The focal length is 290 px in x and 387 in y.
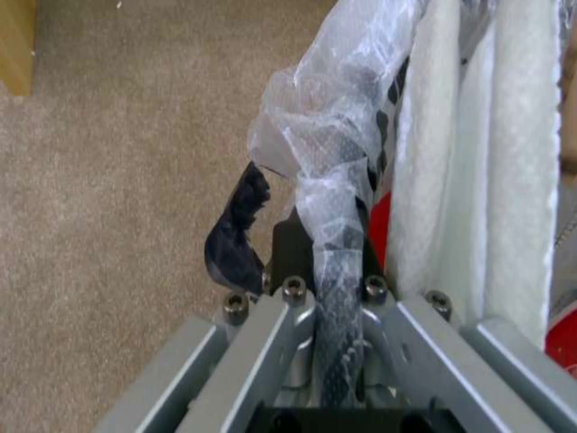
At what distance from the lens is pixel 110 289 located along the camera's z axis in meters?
0.41

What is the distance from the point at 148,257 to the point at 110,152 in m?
0.15

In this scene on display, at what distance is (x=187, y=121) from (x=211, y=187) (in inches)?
4.17

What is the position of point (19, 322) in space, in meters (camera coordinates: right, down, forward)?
(-0.343, 0.099, 0.372)

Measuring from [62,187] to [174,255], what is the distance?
0.18 m

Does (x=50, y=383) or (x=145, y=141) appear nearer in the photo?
(x=50, y=383)

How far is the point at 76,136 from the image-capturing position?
462 millimetres

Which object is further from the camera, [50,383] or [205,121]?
[205,121]

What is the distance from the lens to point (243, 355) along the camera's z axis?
7.3 centimetres

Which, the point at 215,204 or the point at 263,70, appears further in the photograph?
the point at 263,70

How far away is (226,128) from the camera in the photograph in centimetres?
52.4

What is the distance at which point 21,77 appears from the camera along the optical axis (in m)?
0.45

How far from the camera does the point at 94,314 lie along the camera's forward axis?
0.39 m

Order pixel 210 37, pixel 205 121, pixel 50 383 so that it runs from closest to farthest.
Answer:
1. pixel 50 383
2. pixel 205 121
3. pixel 210 37

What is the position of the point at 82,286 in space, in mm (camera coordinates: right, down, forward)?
(-282, 69, 399)

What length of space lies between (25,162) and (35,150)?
0.02 metres

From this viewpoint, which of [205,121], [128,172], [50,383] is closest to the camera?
[50,383]

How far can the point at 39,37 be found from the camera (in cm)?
50.2

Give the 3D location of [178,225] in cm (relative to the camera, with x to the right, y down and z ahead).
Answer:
(-16.8, 0.8, 45.3)

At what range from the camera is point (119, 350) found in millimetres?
386

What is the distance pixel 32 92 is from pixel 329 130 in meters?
0.57

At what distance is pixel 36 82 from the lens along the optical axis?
0.47m
